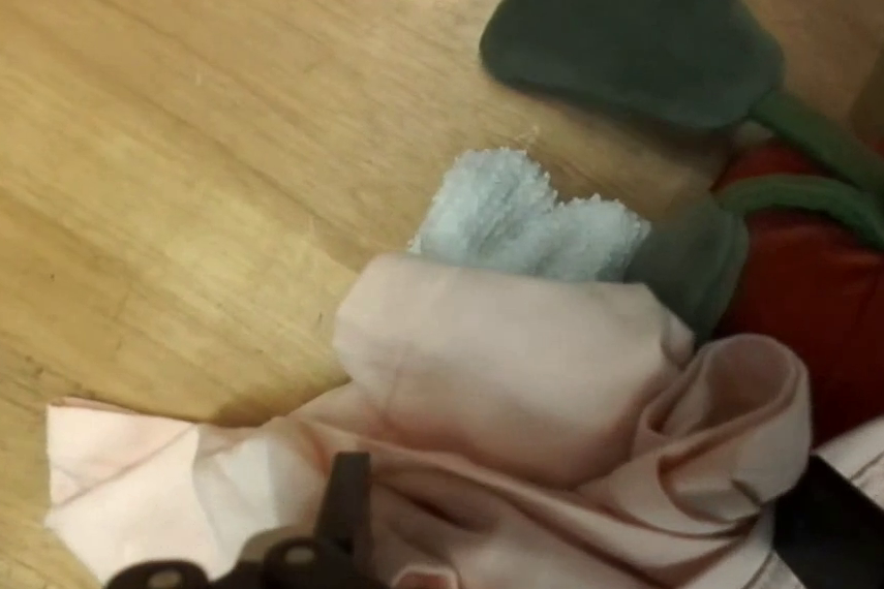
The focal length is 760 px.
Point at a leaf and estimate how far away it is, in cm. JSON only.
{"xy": [670, 60], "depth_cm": 18.4}
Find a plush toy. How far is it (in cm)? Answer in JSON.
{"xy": [845, 254], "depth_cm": 16.3}
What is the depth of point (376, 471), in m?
0.172
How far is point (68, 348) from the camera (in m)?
0.251
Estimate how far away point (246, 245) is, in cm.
23.8
